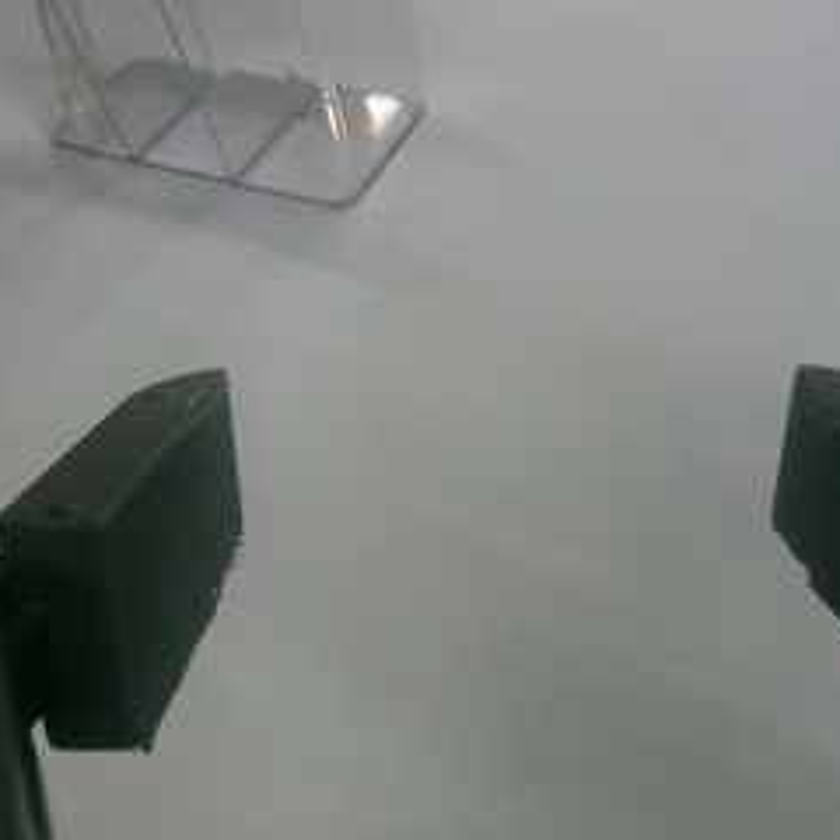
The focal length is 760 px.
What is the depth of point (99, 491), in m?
0.070
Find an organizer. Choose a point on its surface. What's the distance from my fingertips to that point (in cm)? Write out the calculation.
Where the fingertips would meet: at (513, 478), depth ~ 11.2 cm
Organizer: at (222, 89), depth ~ 21.2 cm
Forward = object depth - fingertip depth = 21.2 - 11.2 = 10.0 cm
Right of the fingertips ~ -7.3 cm
Down from the fingertips ~ -10.2 cm
Straight-line distance = sqrt(forward**2 + right**2 + down**2) = sqrt(10.0**2 + (-7.3)**2 + (-10.2)**2) = 16.0 cm
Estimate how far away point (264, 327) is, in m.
0.208
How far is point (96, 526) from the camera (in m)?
0.066
